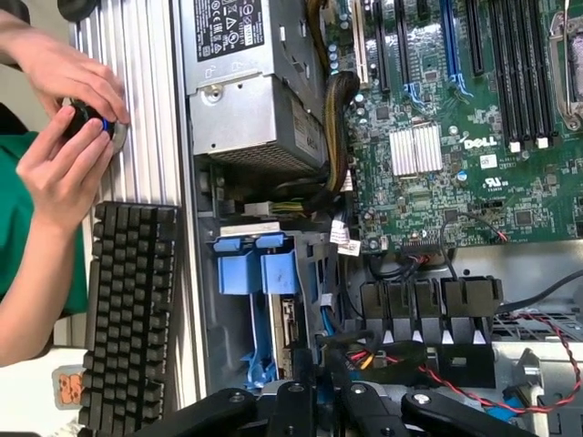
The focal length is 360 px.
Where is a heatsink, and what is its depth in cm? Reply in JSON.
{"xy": [415, 146], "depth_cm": 32.6}
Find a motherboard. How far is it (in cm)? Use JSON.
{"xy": [466, 111], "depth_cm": 31.9}
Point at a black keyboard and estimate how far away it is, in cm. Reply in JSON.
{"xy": [132, 277], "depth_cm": 42.6}
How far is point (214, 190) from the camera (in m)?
0.263
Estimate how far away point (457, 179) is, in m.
0.320
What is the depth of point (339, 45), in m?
0.353
